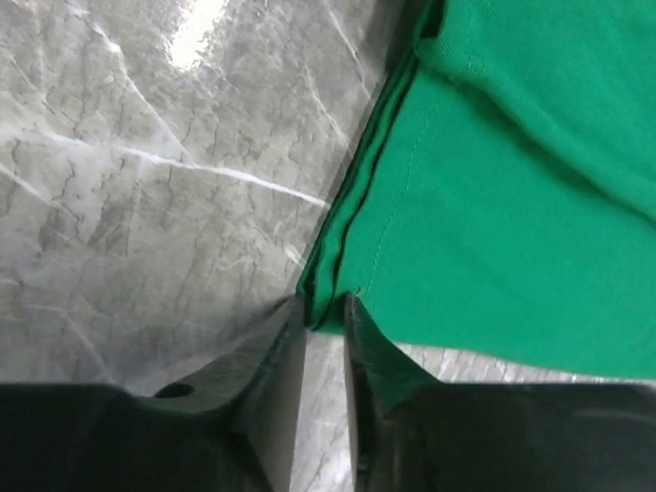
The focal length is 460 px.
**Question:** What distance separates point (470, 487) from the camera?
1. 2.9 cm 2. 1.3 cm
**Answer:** 1

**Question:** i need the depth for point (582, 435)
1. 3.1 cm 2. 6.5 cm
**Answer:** 1

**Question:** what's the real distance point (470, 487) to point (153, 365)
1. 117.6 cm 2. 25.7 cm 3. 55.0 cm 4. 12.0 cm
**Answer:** 4

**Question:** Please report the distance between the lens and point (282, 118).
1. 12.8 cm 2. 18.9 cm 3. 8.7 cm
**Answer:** 1

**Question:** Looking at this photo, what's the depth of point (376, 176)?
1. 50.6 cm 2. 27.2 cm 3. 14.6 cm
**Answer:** 3

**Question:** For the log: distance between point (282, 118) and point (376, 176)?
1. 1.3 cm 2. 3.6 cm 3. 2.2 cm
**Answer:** 2

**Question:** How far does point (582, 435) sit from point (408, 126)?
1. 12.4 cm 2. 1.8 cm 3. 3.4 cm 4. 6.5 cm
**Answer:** 1

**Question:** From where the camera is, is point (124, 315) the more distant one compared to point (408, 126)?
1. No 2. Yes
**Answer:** 1

